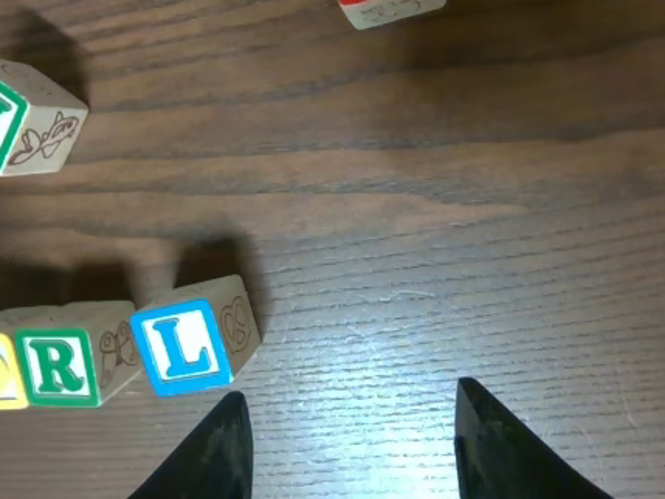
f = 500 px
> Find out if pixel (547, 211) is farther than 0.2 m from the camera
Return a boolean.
false
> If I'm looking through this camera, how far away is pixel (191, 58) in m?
0.176 m
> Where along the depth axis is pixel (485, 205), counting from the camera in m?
0.168 m
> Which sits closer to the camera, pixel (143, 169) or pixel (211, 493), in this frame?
pixel (211, 493)
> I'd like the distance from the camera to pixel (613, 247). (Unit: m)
0.164 m
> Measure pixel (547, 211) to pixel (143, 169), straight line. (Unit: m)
0.145 m
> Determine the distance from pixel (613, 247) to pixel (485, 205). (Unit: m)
0.043 m
